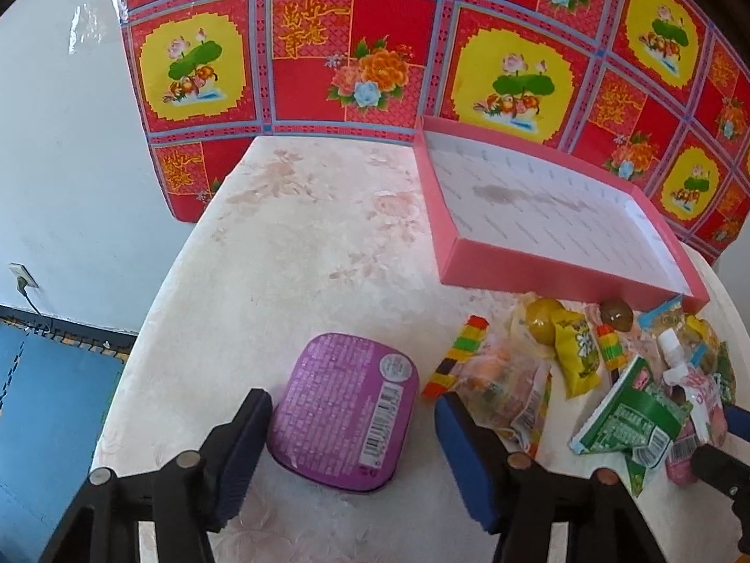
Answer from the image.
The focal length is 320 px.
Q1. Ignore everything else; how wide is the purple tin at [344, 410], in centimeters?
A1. 4.6 centimeters

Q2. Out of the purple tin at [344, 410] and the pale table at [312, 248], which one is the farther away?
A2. the pale table

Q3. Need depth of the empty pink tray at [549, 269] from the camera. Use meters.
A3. 0.149 meters

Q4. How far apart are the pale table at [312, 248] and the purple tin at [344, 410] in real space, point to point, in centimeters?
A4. 10.0 centimeters

